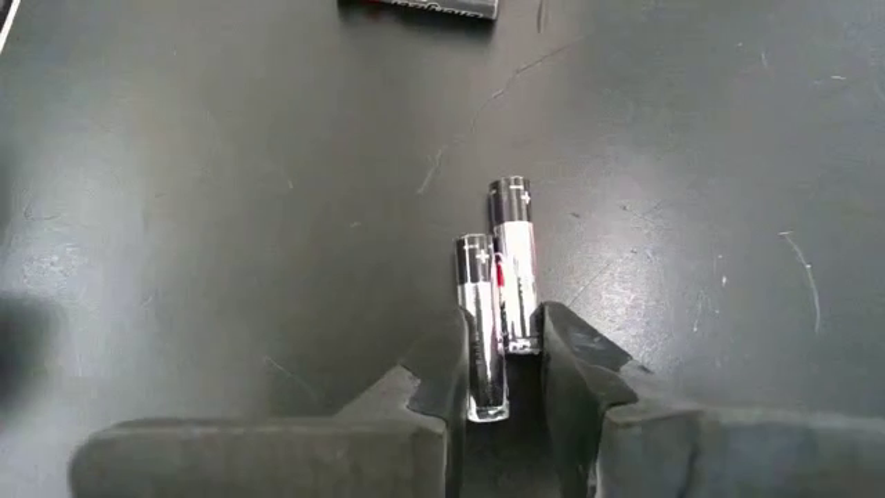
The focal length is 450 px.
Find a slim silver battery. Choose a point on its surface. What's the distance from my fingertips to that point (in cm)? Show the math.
Where the fingertips would meet: pixel (489, 328), depth ≈ 10.9 cm
Slim silver battery: pixel (474, 260), depth ≈ 10.1 cm
Forward = object depth − fingertip depth = 10.1 − 10.9 = -0.8 cm
Right of the fingertips ≈ -0.4 cm
Down from the fingertips ≈ -1.7 cm
Straight-line distance = √(forward² + right² + down²) = √((-0.8)² + (-0.4)² + (-1.7)²) = 1.9 cm
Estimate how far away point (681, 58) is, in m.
0.119
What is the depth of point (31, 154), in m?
0.115
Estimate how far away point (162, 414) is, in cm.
10.3
